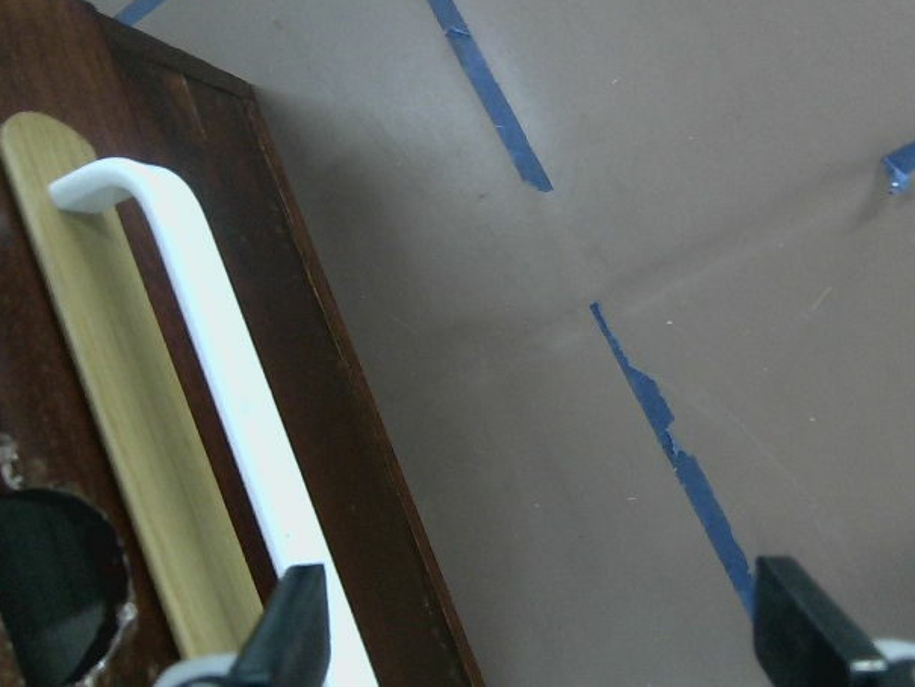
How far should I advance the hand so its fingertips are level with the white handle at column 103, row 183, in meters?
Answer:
0.019 m
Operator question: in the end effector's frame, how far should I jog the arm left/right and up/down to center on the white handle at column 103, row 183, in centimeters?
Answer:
Left: 10.4 cm, up: 9.0 cm
